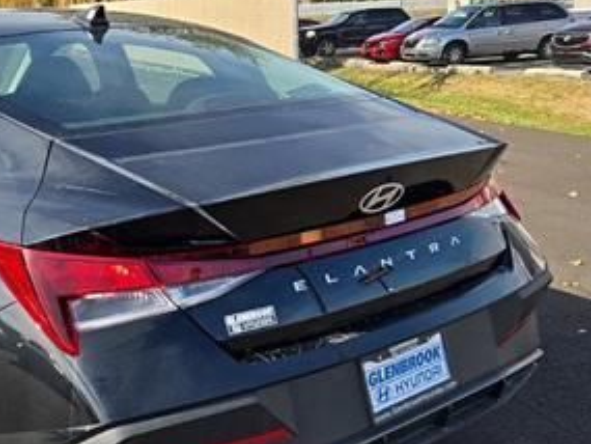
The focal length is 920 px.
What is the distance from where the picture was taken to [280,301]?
2336 millimetres

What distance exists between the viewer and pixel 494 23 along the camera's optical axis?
2357cm

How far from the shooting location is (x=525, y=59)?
24.8 m

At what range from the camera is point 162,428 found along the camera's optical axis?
2155 mm

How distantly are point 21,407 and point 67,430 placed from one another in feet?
0.50

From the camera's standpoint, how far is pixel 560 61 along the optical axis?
810 inches

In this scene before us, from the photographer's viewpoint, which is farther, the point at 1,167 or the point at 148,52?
the point at 148,52

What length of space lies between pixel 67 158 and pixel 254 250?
1.91 feet

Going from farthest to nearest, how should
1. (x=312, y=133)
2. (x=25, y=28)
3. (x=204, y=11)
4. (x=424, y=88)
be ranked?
(x=204, y=11)
(x=424, y=88)
(x=25, y=28)
(x=312, y=133)

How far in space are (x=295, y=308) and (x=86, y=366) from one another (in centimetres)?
55

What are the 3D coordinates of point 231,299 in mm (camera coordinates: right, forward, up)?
(-160, 2266, -191)

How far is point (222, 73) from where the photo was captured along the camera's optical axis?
352 centimetres

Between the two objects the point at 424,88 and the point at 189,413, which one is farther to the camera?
the point at 424,88

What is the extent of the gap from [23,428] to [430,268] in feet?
4.02

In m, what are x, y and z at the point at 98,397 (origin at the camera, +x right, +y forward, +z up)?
(-0.46, 2.13, -0.41)

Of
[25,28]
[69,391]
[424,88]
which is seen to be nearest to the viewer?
[69,391]

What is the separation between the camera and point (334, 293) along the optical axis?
2442 mm

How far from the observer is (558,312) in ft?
16.8

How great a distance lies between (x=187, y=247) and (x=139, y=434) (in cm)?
46

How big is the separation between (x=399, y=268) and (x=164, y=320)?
745 millimetres

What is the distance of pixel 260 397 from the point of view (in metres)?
2.27

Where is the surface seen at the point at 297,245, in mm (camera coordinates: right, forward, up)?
(2, 2416, -62)

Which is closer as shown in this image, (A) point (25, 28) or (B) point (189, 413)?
(B) point (189, 413)
